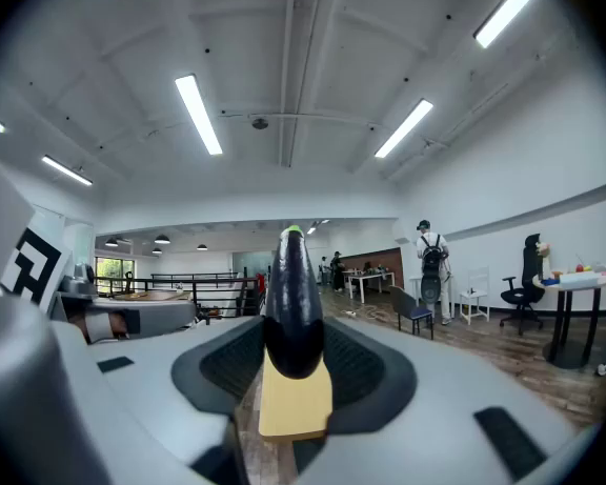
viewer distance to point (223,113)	2.04 m.
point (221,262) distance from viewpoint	6.25 m.
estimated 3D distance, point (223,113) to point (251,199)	1.78 m.
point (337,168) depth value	3.78 m.
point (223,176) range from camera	3.25 m.
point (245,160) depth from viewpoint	3.37 m.
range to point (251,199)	3.30 m.
